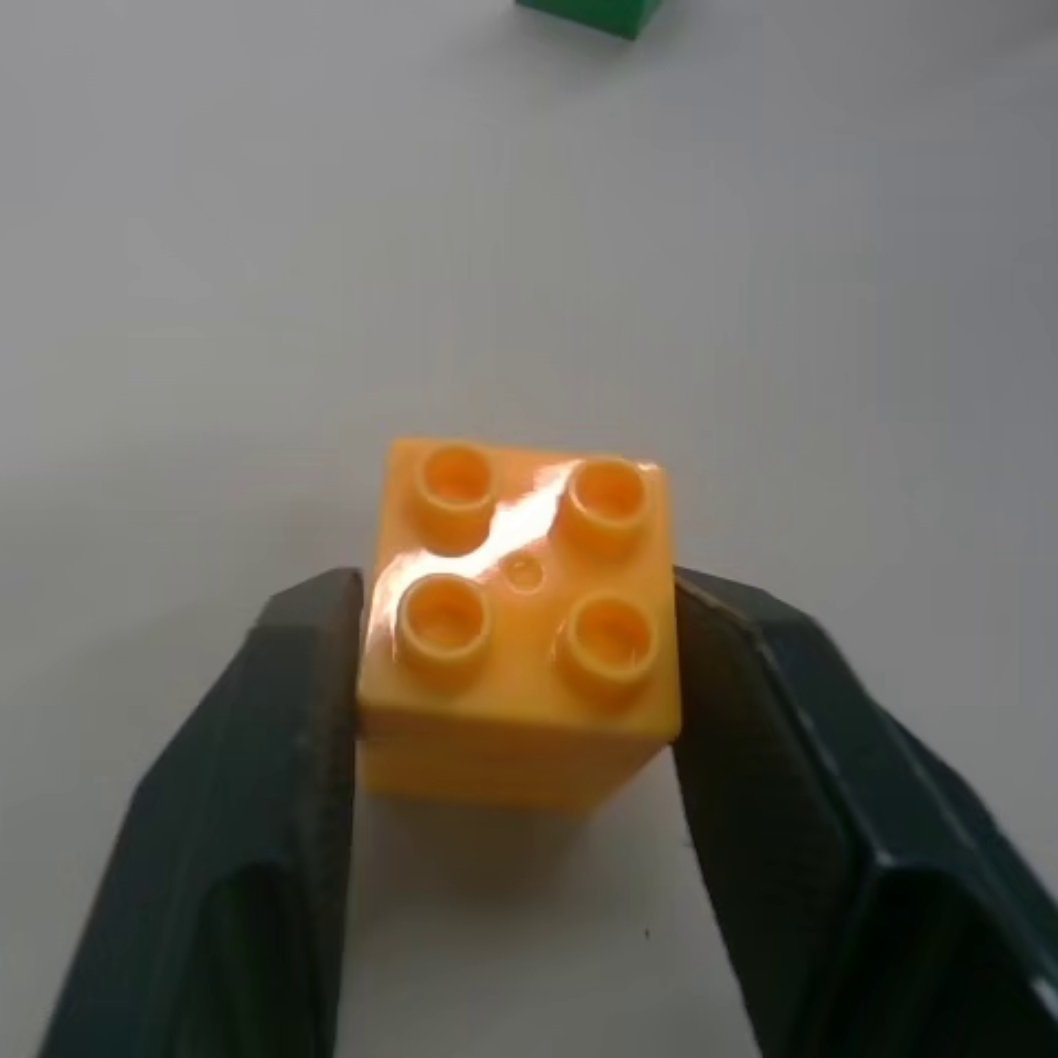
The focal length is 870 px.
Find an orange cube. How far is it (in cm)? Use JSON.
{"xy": [523, 631], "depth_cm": 8.6}
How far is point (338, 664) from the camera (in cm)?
8.1
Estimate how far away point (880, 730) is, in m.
0.07
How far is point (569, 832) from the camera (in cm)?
9.8
